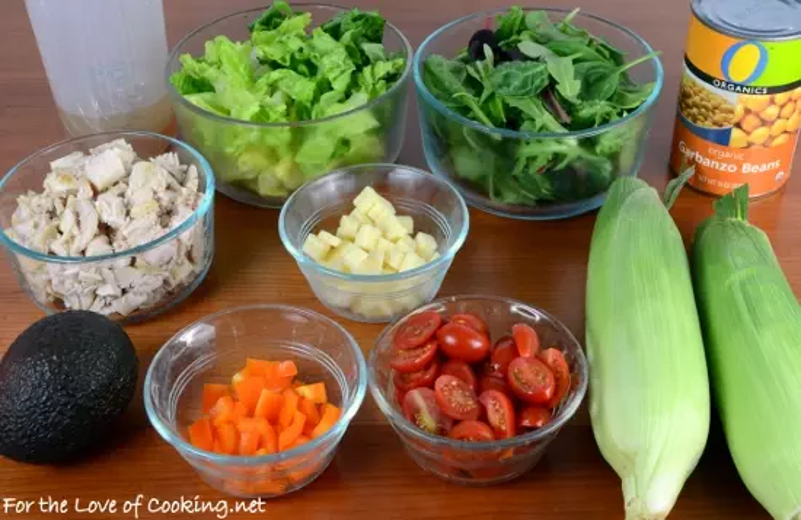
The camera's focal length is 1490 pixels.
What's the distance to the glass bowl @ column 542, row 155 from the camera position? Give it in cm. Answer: 83.2
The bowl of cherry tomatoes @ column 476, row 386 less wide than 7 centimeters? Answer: no
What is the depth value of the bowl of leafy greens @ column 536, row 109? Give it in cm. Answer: 83.4
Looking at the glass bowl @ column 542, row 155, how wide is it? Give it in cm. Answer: 12.8
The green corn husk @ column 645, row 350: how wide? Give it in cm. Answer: 5.3
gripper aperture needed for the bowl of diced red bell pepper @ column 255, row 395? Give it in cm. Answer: 9.5
